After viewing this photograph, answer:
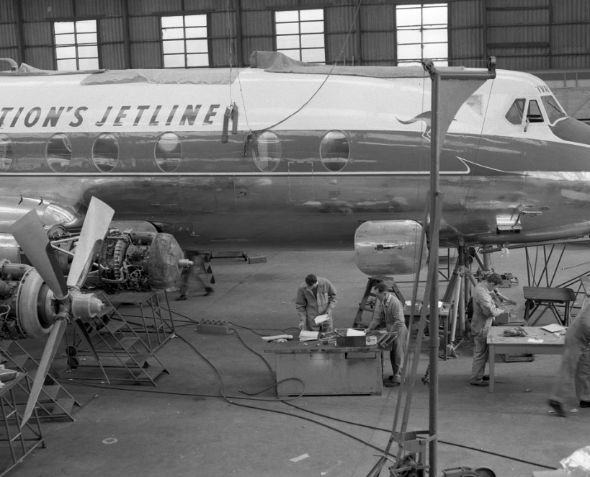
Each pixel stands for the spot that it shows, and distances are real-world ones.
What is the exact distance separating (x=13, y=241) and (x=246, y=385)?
485 cm

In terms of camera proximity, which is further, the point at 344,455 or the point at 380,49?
the point at 380,49

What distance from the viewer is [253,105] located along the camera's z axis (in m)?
15.4

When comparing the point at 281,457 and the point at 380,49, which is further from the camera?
the point at 380,49

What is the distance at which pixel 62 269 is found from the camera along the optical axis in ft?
41.3

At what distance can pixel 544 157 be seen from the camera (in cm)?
1474

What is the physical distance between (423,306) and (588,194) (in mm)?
7896

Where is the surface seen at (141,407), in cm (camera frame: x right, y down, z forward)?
(-265, 292, 1362)

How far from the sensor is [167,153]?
50.5ft

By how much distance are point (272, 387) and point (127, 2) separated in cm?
3515

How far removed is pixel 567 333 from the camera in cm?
1277

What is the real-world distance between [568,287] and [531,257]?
6972 millimetres

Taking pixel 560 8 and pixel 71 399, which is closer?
pixel 71 399

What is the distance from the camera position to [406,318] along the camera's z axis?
17.1m

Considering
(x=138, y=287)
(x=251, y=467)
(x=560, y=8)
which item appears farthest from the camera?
(x=560, y=8)

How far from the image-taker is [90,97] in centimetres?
1609

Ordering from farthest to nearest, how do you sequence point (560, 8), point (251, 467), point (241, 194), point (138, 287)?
point (560, 8), point (241, 194), point (138, 287), point (251, 467)

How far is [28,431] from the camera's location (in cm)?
1270

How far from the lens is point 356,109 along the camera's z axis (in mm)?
15012

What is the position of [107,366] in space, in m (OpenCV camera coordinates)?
(-3.70, 2.53, 15.60)

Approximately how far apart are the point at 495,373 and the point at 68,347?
336 inches

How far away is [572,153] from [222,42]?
103 feet

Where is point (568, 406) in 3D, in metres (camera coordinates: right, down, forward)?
(4.50, 2.76, 12.78)
